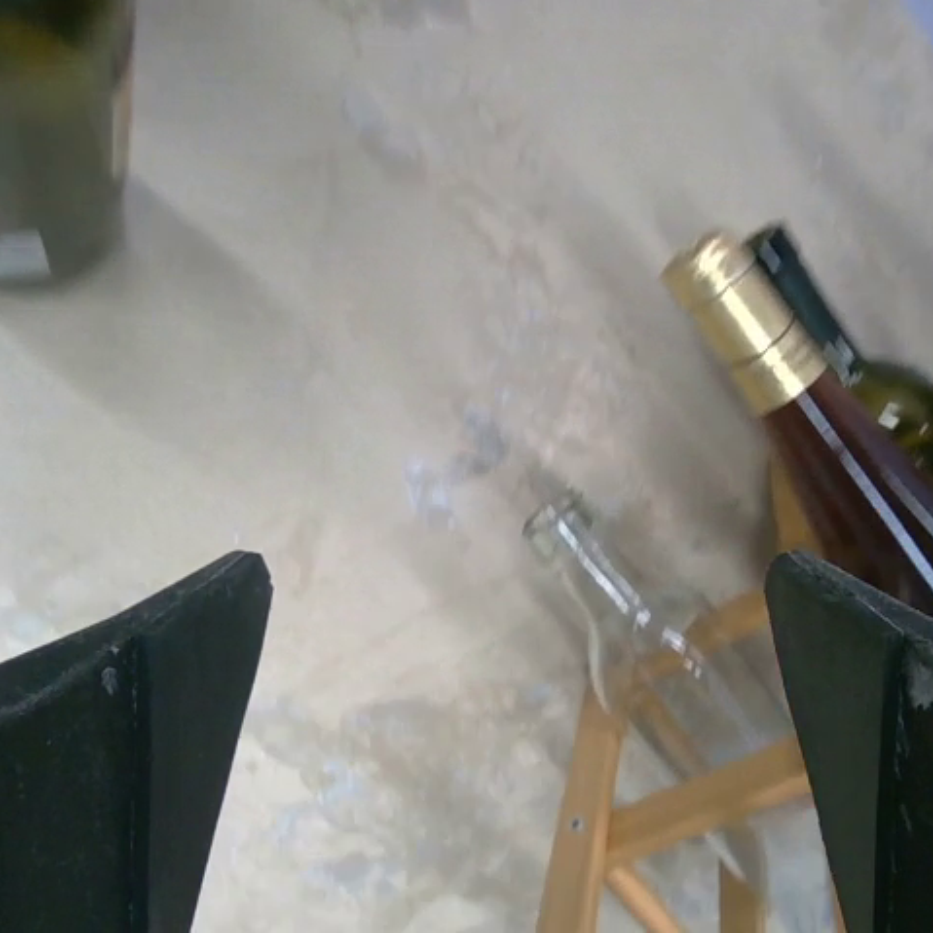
Q1. Say how far the tool tip is from the dark wine bottle at column 914, row 544. No need to be exact. Use a full sentence.
A1. Measured from the fingertips, the dark wine bottle at column 914, row 544 is 208 mm away.

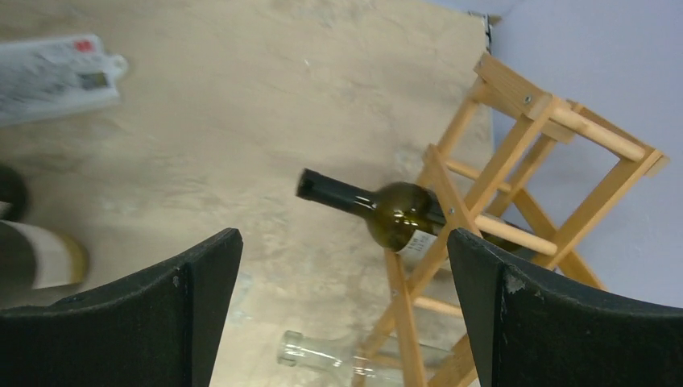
Q2. Say how far the tool tip is from the wine rack at column 553, row 118. No need to be exact. Use a full sentence.
A2. Measured from the fingertips, the wine rack at column 553, row 118 is 196 mm away.

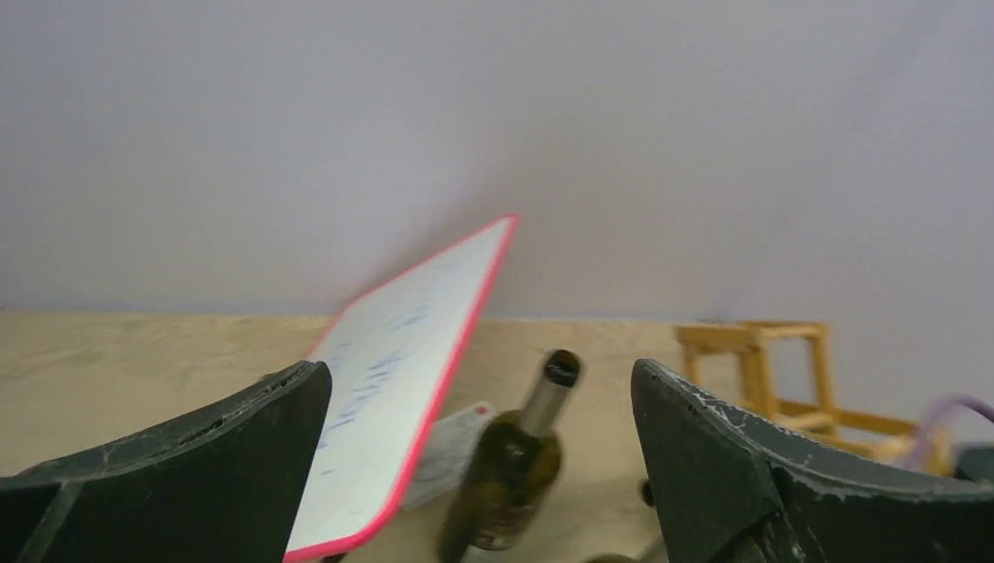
Q3. Say how far the tool tip is from the red-edged whiteboard at column 395, row 340. No need to be exact. Use a full sentence.
A3. Measured from the fingertips, the red-edged whiteboard at column 395, row 340 is 340 mm away.

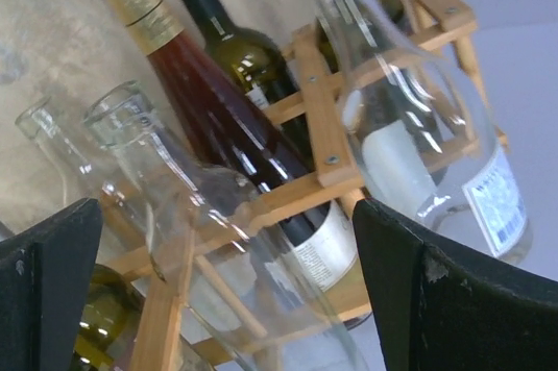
Q4. Say how far the tool tip is from the rack at column 439, row 14. No need to be exact. Use a full sentence.
A4. Measured from the fingertips, the rack at column 439, row 14 is 246 mm away.

